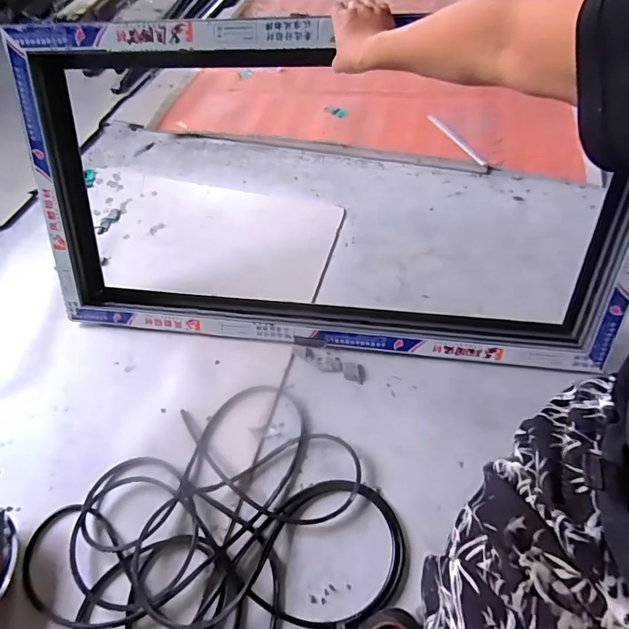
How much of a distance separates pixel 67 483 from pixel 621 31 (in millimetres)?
920

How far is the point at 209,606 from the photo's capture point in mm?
630

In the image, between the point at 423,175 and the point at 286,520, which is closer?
the point at 286,520

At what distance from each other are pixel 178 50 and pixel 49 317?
659 mm

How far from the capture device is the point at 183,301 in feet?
3.090

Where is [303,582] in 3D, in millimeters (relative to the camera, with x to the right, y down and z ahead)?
(-21, 413, 677)

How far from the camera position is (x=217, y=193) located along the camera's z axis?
3.968 ft

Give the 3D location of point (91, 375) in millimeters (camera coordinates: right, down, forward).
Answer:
(-478, 128, 862)

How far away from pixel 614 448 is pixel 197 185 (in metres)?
1.165

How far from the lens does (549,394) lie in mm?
858

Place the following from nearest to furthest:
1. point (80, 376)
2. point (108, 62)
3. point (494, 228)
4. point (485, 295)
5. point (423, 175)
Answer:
point (108, 62) < point (80, 376) < point (485, 295) < point (494, 228) < point (423, 175)

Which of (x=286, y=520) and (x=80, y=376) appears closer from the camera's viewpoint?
(x=286, y=520)

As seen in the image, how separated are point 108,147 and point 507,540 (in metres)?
1.534

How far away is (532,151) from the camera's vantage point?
1.243m

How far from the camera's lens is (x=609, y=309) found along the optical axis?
2.654 feet

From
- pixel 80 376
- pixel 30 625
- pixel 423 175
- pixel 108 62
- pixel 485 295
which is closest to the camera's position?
pixel 30 625

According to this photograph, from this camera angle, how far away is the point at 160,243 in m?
1.080

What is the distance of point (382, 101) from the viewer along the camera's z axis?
143.4 cm

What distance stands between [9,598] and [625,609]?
772mm

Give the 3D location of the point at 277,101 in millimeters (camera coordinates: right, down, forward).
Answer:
(-144, -796, 1535)

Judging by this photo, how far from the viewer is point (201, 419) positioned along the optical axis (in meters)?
0.803

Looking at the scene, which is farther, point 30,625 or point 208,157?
point 208,157

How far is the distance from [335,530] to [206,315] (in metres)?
0.486
